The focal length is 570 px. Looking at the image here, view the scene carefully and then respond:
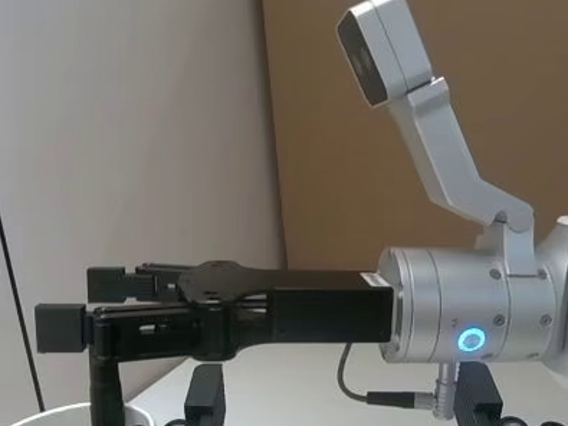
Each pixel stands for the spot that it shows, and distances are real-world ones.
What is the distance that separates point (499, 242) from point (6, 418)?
0.394 meters

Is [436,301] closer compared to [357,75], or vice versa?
[436,301]

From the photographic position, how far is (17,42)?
469mm

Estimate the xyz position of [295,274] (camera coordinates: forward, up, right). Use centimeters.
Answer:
(26.6, -2.9, 0.6)

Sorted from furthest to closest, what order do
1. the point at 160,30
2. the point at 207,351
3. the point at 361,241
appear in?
1. the point at 361,241
2. the point at 160,30
3. the point at 207,351

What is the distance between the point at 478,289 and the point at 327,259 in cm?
60.3

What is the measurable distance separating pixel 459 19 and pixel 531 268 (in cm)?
52.4

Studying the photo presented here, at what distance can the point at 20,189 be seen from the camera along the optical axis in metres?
0.466

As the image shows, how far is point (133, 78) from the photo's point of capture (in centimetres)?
59.1

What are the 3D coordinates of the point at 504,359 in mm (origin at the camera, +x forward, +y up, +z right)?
(262, -70, 106)

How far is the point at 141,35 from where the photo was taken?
1.982 ft

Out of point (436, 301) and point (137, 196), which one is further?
point (137, 196)

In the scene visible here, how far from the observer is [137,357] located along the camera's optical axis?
0.708ft

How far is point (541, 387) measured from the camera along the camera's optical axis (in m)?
0.511

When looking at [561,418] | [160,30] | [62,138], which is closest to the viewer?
[561,418]

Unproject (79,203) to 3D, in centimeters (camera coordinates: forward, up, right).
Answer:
(52.2, 0.7, -18.2)

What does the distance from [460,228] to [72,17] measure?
516 mm

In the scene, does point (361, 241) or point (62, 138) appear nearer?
point (62, 138)

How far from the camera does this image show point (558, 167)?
2.237 ft

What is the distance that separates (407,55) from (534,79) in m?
0.507

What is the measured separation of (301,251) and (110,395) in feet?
2.028

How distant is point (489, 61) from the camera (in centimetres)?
69.4

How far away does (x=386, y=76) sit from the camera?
0.244 metres
